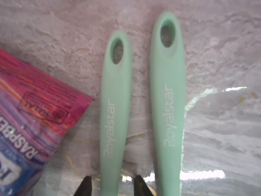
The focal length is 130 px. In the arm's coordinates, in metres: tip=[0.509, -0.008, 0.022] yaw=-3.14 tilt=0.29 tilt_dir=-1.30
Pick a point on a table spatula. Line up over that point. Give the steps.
Table spatula: pixel (115, 116)
Where the gripper would land: (113, 181)
Gap right in the image ≈ 0.002 m
Gap up in the image ≈ 0.050 m
Image right, in the arm's axes = (cos(yaw), sin(yaw)) = (cos(-3.14), sin(-3.14)) = (-1.000, -0.002)
Image up, in the arm's axes = (-sin(yaw), cos(yaw)) = (0.002, -1.000)
Move = gap right × image right + gap up × image up = 0.002 × (-1.000, -0.002) + 0.050 × (0.002, -1.000) = (-0.002, -0.050) m
New position = tip + move = (0.509, -0.008) + (-0.002, -0.050) = (0.507, -0.058) m
Distance to move = √((-0.002)² + (-0.050)²) = 0.050 m
Lined up before moving (within 0.02 m)? 0.050 ≥ 0.02, so no
